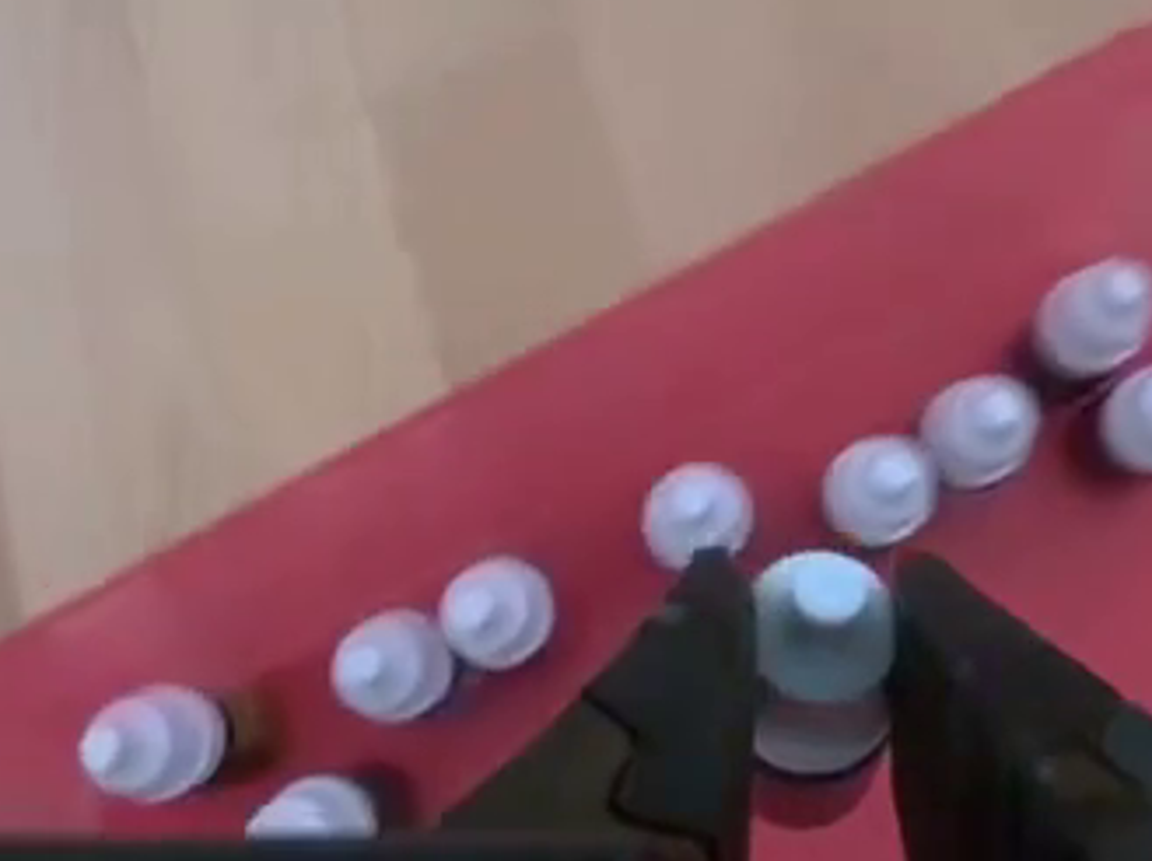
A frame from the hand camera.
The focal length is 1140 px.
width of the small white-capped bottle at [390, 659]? ~1.8cm
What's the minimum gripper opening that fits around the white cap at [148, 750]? ~2.3cm
